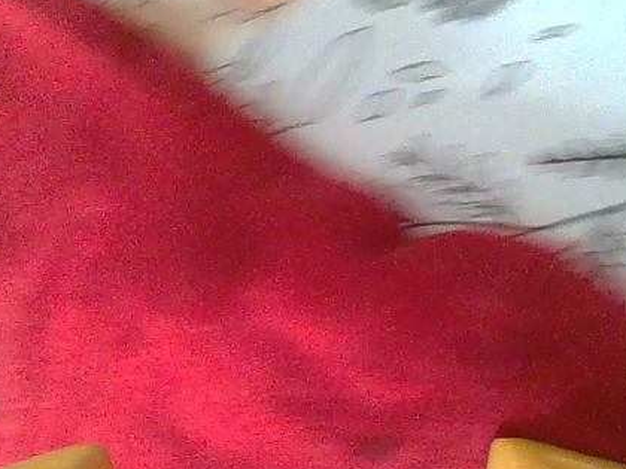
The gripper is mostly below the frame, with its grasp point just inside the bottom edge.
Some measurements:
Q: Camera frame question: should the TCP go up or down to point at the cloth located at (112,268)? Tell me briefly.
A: The answer is up.
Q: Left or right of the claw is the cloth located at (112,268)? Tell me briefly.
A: Looks like left.
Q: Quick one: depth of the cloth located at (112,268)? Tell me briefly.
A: That's 11.6cm.
